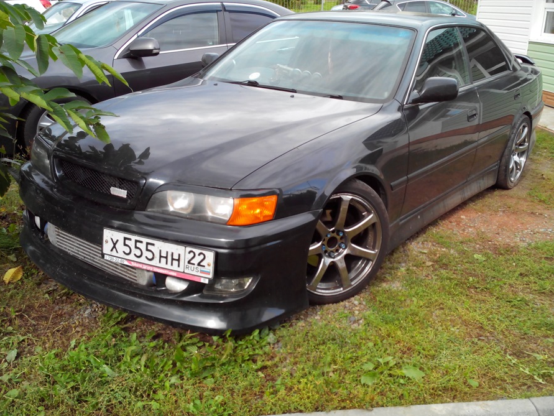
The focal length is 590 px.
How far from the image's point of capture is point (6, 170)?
3.59 metres

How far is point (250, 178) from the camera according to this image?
2732 millimetres

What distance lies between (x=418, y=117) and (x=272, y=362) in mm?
1833

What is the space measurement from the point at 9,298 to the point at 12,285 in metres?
0.14

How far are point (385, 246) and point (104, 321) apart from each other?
1654 millimetres

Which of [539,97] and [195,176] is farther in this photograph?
[539,97]

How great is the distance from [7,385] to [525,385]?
7.91 ft

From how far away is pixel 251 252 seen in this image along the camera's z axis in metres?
2.64

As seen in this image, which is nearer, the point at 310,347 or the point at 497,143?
the point at 310,347

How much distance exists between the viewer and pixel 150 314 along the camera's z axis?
8.94ft

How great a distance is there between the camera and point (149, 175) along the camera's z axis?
2758 millimetres

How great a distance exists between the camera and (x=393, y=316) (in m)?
3.25

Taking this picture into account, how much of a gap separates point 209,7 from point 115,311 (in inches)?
181

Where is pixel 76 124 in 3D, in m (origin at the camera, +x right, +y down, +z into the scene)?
(-1.03, -0.43, 3.02)

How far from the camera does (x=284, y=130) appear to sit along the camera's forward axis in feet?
10.4

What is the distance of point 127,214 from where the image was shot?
8.99 ft

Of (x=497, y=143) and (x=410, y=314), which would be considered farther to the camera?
(x=497, y=143)

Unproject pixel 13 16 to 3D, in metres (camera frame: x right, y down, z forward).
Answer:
(-1.22, -0.89, 2.73)

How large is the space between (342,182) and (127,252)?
115 cm

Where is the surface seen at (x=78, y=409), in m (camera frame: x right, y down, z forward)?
(-0.85, 0.86, 2.51)

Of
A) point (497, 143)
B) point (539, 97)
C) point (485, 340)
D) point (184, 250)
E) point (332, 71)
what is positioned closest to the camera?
point (184, 250)

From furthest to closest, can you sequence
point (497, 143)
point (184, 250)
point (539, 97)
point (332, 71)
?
point (539, 97) > point (497, 143) > point (332, 71) > point (184, 250)

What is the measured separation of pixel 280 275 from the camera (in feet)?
9.23
